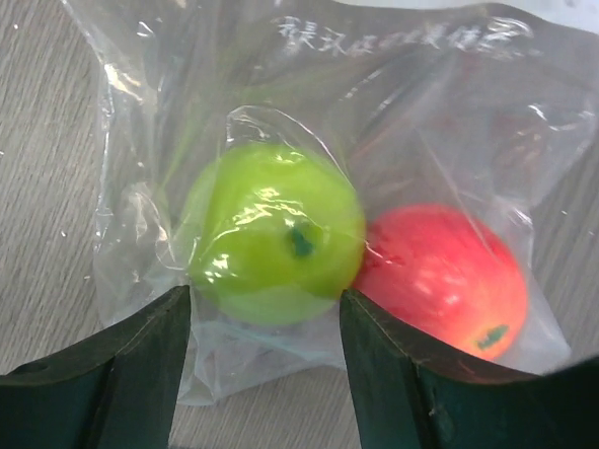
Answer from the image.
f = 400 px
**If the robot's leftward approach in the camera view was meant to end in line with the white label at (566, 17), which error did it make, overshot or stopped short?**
overshot

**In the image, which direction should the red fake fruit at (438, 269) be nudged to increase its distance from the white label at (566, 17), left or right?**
left

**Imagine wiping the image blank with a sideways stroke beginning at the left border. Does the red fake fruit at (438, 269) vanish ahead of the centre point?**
no

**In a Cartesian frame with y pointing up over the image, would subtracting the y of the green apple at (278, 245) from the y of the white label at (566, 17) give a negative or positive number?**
positive

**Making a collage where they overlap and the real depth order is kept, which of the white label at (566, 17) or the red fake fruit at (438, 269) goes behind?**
the white label

